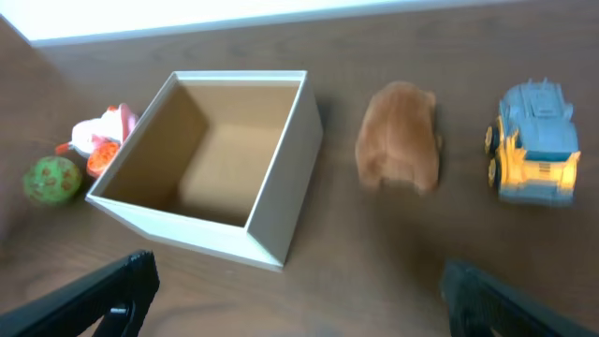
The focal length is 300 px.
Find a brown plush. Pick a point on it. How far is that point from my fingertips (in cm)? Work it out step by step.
Where the fingertips would meet: at (296, 278), depth ≈ 9.5 cm
Brown plush: at (398, 143), depth ≈ 28.3 cm
Forward = object depth - fingertip depth = 28.3 - 9.5 = 18.8 cm
Right of the fingertips ≈ 9.5 cm
Down from the fingertips ≈ -5.7 cm
Straight-line distance = √(forward² + right² + down²) = √(18.8² + 9.5² + (-5.7)²) = 21.8 cm
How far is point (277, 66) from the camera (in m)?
0.502
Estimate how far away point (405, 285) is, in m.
0.280
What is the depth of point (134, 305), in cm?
8.4
